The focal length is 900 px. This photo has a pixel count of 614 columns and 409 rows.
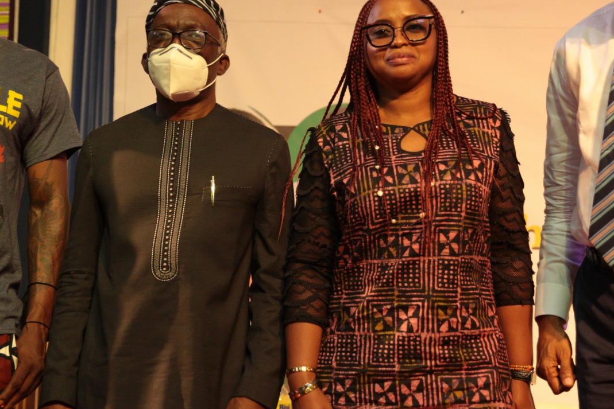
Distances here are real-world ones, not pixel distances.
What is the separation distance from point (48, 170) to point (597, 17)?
1.34m

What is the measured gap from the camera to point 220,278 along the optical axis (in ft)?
6.44

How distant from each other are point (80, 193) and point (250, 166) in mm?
403

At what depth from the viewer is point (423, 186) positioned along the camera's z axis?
1.93 m

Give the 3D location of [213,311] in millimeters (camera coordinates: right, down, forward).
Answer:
(-203, 233, 1948)

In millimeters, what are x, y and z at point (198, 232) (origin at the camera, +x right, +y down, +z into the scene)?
(-239, 62, 1980)

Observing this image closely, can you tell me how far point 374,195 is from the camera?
76.6 inches

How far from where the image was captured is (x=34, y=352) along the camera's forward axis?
1956mm

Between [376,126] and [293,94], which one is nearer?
[376,126]

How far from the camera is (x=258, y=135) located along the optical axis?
83.9 inches

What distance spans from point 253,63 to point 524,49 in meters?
1.15

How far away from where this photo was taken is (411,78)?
201 centimetres

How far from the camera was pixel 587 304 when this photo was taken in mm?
1941

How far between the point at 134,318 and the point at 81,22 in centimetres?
235

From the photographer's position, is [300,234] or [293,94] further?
[293,94]

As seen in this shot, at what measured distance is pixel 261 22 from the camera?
385cm

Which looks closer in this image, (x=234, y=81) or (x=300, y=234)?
(x=300, y=234)

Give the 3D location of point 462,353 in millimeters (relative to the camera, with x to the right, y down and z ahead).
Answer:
(322, 308, 1874)

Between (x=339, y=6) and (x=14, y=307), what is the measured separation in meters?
2.29

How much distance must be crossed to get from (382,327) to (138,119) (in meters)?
0.78

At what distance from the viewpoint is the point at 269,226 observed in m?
2.04
